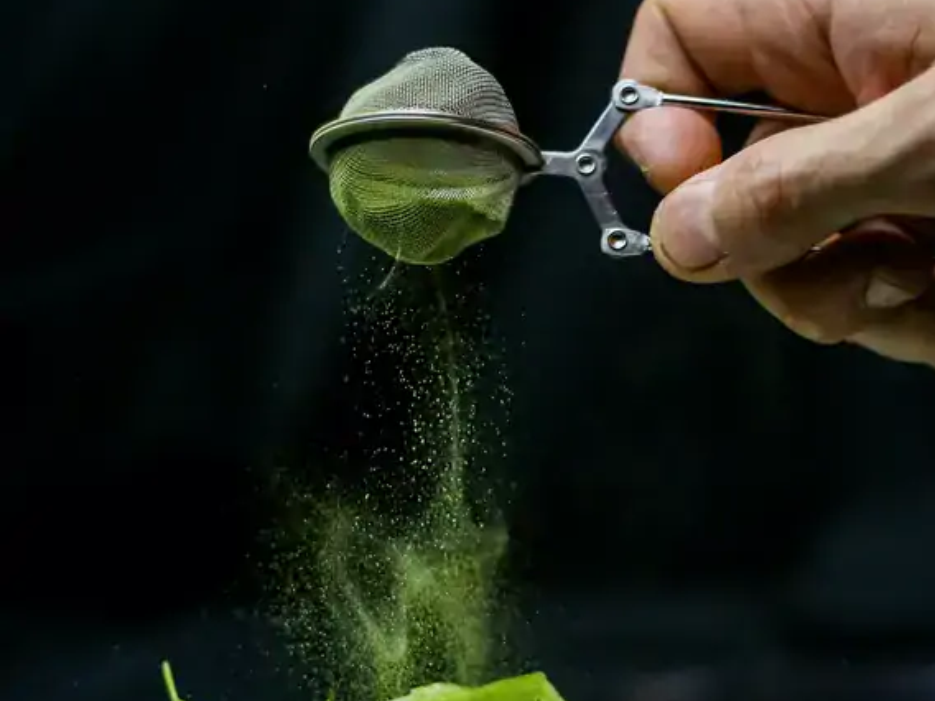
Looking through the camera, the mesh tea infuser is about 530 mm away.
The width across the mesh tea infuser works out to 42 mm.
